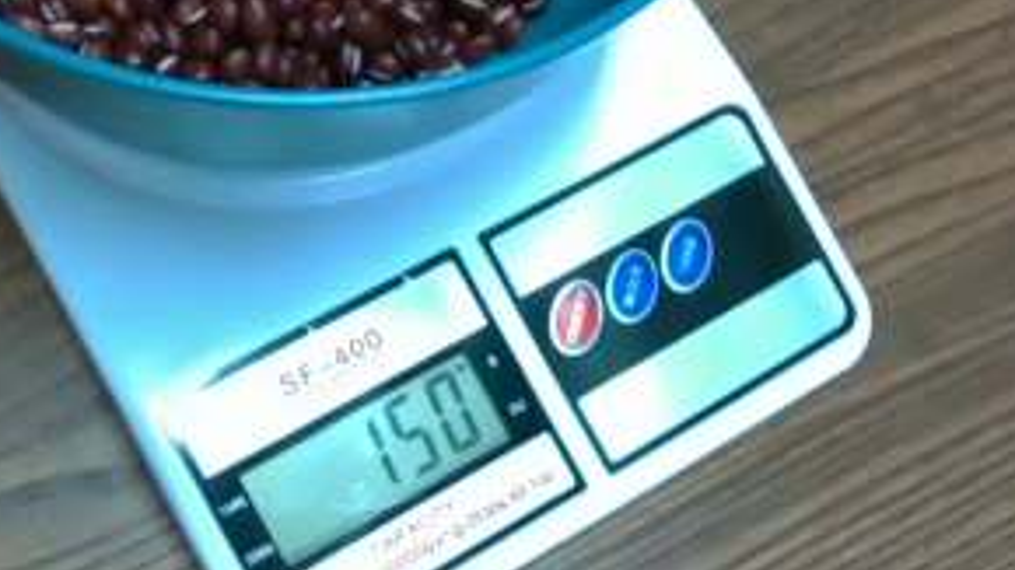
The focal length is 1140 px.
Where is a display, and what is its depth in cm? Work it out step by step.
Pixel: (372, 463)
Edges: (264, 519), (487, 395)
Span in the image = sqrt((487 - 264)^2 + (519 - 395)^2) = 255 px
Actual span: about 5.1 cm
Depth = focal length * actual span / span in the image = 1140 * 5.1 / 255 = 22.8 cm
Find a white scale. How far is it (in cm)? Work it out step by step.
Pixel: (432, 344)
Edges: (98, 367), (713, 33)
Span in the image = sqrt((713 - 98)^2 + (367 - 33)^2) = 700 px
Actual span: about 15.0 cm
Depth = focal length * actual span / span in the image = 1140 * 15.0 / 700 = 24.4 cm
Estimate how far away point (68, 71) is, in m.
0.15
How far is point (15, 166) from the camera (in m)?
0.23
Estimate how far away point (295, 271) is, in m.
0.23
